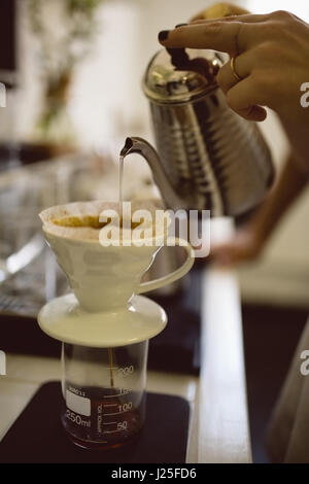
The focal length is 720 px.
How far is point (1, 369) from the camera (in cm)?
70.9
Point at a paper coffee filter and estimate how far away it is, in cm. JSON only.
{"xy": [87, 216], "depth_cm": 60.3}
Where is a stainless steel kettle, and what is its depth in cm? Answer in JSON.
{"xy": [200, 138], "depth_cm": 67.9}
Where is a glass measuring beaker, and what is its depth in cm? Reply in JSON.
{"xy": [103, 393], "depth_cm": 59.9}
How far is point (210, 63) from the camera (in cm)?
65.1
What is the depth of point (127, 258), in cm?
54.2
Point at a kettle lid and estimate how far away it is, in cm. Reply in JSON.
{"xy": [181, 74], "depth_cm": 64.9}
